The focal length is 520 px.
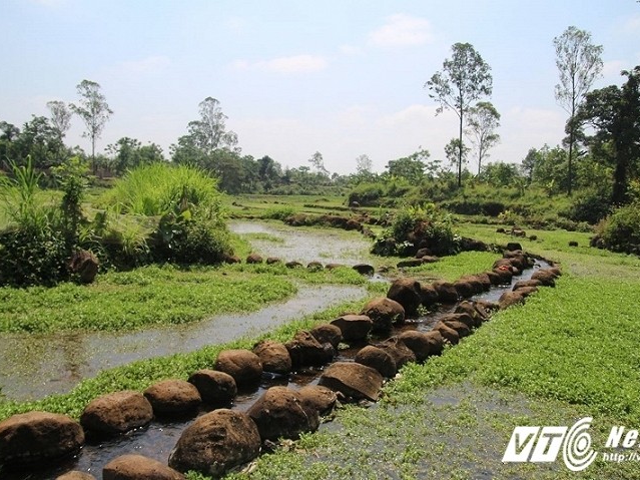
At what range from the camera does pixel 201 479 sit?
488cm

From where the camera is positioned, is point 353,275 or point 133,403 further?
point 353,275

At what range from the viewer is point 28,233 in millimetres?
12304

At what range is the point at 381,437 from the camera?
5820 mm

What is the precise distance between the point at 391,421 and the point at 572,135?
41.8m

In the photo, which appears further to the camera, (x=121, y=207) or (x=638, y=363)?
(x=121, y=207)

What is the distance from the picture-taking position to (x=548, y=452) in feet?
18.4

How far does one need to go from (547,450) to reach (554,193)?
40161 mm

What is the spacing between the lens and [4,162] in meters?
56.0

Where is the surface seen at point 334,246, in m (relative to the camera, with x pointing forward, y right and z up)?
(23.67, 0.63, -0.27)

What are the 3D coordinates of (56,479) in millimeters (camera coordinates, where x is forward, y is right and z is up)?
(4782, -2400, -2181)

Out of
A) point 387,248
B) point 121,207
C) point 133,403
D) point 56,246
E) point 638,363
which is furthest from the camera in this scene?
point 387,248

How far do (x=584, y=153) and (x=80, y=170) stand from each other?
139 ft

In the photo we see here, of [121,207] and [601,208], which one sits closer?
[121,207]

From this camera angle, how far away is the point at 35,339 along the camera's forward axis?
862 cm

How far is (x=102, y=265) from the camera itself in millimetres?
13647

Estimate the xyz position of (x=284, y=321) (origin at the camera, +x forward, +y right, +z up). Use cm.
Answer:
(1054, -71, -163)

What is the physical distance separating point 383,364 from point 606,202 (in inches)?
1308

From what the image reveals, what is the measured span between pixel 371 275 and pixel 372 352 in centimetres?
850

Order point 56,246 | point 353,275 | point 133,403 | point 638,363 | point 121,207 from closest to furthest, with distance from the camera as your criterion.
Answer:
point 133,403 → point 638,363 → point 56,246 → point 353,275 → point 121,207

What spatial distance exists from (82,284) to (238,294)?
3648mm

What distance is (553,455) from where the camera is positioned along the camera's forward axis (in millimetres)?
5542

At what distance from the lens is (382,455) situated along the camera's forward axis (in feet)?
17.8
